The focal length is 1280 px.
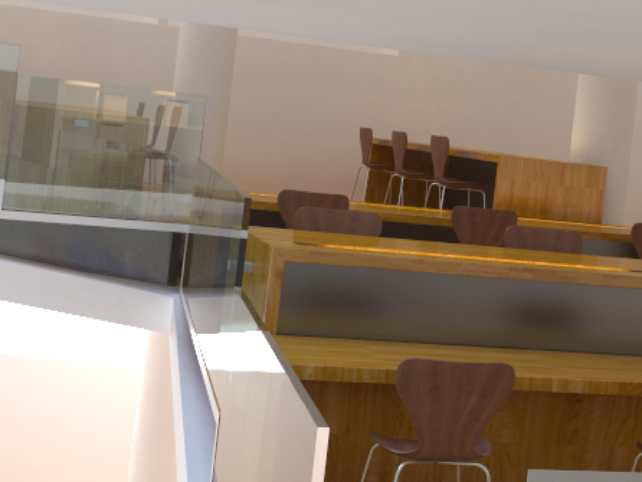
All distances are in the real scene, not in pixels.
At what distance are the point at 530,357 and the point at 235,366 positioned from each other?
112 centimetres

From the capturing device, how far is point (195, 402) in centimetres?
592

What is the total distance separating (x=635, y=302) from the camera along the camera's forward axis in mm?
4973

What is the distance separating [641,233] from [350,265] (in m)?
3.13

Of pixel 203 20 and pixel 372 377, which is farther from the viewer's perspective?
pixel 372 377

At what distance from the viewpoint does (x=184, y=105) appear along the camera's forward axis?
7.61 meters

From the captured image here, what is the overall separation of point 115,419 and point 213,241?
607 cm

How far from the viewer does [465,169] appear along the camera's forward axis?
35.7ft

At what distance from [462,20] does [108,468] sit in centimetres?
1011

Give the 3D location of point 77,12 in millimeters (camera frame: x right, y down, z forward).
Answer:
(-2123, -1998, 11189)

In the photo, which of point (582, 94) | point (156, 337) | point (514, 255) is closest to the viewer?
point (514, 255)

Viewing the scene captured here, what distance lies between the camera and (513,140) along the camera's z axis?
1200 centimetres

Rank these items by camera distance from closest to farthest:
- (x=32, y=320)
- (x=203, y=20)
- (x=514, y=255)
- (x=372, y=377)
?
(x=203, y=20)
(x=372, y=377)
(x=514, y=255)
(x=32, y=320)

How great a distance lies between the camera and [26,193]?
7.40 m

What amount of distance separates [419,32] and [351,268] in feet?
8.40

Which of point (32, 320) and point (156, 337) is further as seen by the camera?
point (32, 320)

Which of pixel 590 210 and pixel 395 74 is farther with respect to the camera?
pixel 395 74

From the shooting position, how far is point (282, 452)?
121 inches

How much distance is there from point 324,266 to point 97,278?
327cm

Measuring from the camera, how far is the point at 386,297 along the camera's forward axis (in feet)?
15.5

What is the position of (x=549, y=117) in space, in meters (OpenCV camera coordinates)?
(2.18, -1.18, 12.06)

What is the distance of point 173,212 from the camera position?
7668 millimetres

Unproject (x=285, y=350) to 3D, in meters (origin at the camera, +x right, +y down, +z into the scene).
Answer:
(-0.11, 0.36, 4.35)
